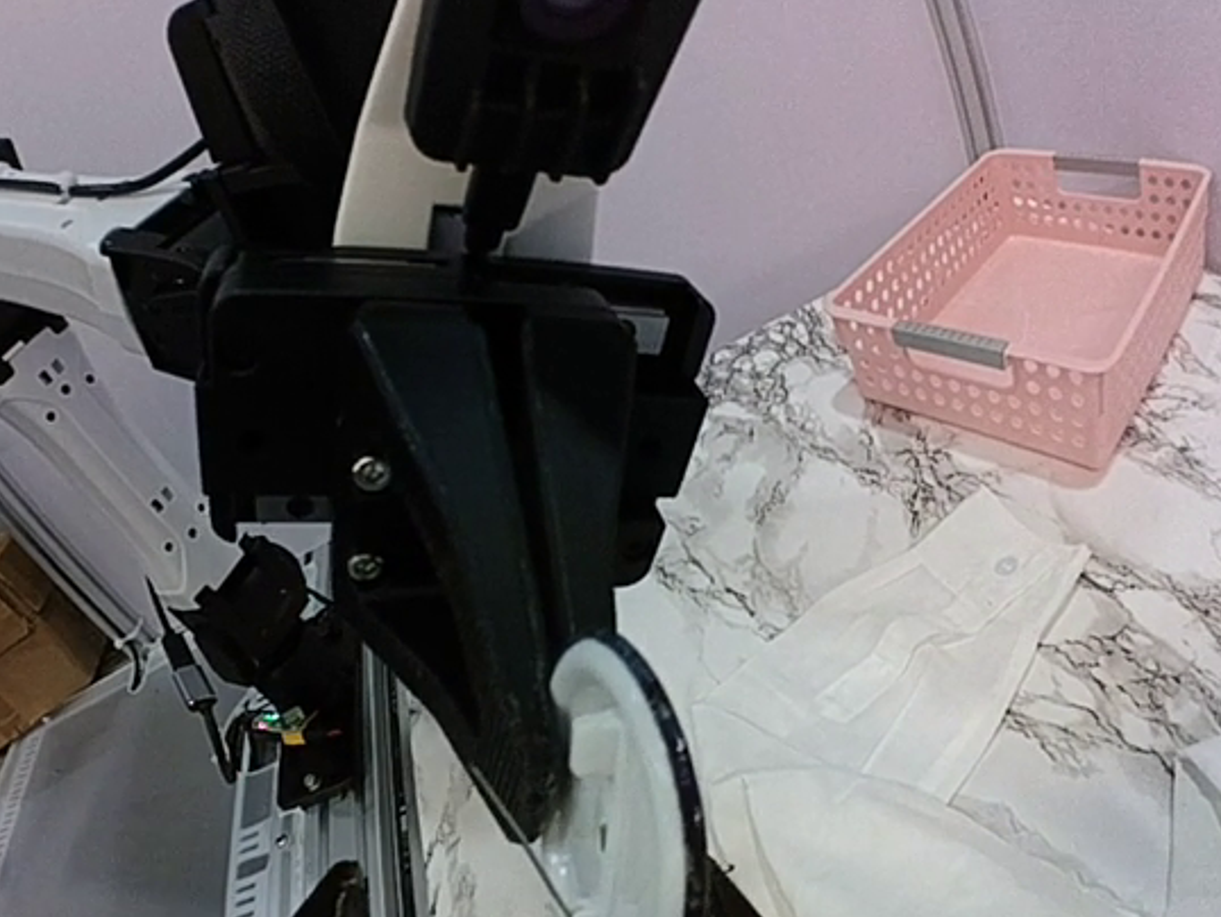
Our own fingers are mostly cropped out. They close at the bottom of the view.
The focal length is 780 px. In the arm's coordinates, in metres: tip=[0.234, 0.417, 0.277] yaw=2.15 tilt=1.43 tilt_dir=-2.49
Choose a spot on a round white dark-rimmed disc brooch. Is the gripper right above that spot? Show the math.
Round white dark-rimmed disc brooch: at (618, 827)
Going straight down, the gripper lands: below the image
Error right in the image: about 0.021 m
Error up in the image: about -0.006 m, after correcting for the viewing angle (in raw pixels, the point is above the landing spot)
Image right, in the arm's axes = (cos(yaw), sin(yaw)) = (cos(2.15), sin(2.15)) = (-0.547, 0.837)
Image up, in the arm's axes = (-sin(yaw), cos(yaw)) = (-0.837, -0.547)
Move = error right * image right + error up * image up = 0.021 * (-0.547, 0.837) + (-0.006) * (-0.837, -0.547) = (-0.006, 0.021) m
New position = tip + move = (0.234, 0.417) + (-0.006, 0.021) = (0.228, 0.438) m
Distance to move = sqrt((-0.006)^2 + 0.021^2) = 0.022 m
Lined up (within 0.02 m)? 0.022 >= 0.02, so no
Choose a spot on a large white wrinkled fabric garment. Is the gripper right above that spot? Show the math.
Large white wrinkled fabric garment: at (920, 707)
Going straight down, the gripper lands: below the image
Error right in the image: about 0.097 m
Error up in the image: about 0.166 m
Image right, in the arm's axes = (cos(yaw), sin(yaw)) = (cos(2.15), sin(2.15)) = (-0.547, 0.837)
Image up, in the arm's axes = (-sin(yaw), cos(yaw)) = (-0.837, -0.547)
Move = error right * image right + error up * image up = 0.097 * (-0.547, 0.837) + 0.166 * (-0.837, -0.547) = (-0.192, -0.010) m
New position = tip + move = (0.234, 0.417) + (-0.192, -0.010) = (0.042, 0.407) m
Distance to move = sqrt((-0.192)^2 + (-0.010)^2) = 0.192 m
Lined up (within 0.02 m)? 0.192 >= 0.02, so no
